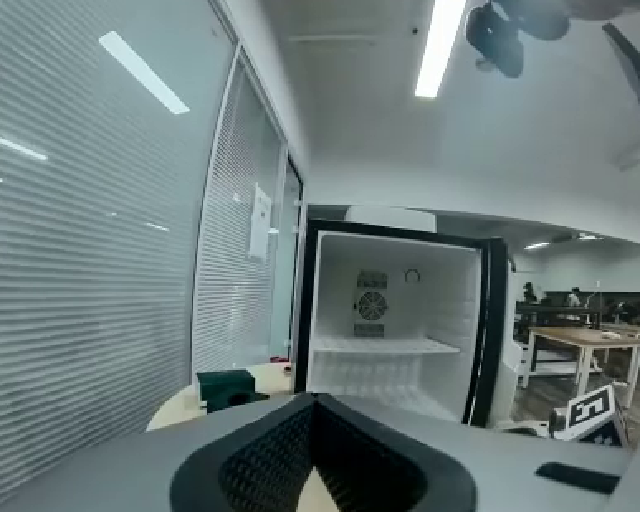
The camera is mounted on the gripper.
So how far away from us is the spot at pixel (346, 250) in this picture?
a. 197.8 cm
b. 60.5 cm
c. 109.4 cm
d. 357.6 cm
b
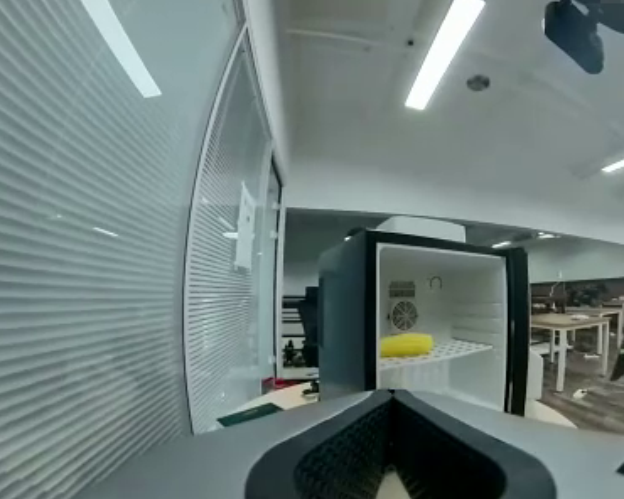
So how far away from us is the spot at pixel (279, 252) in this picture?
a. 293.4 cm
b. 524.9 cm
a
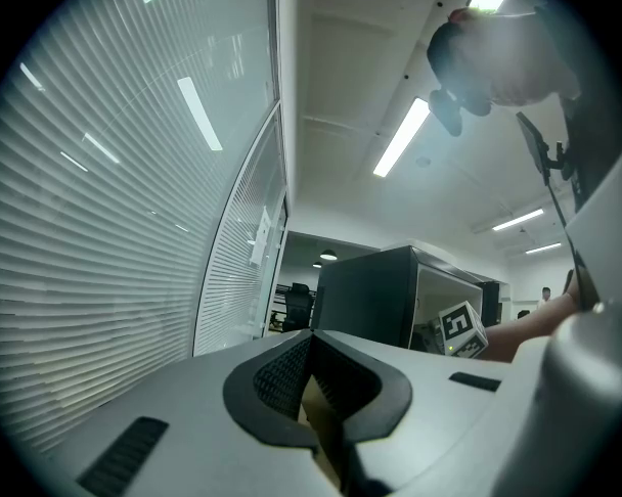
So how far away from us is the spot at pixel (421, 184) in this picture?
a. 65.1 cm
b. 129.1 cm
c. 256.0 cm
c
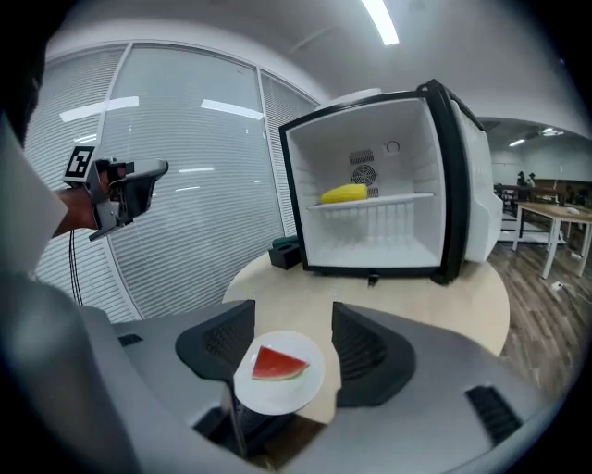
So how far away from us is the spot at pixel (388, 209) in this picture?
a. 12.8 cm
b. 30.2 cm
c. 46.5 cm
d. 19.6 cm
c
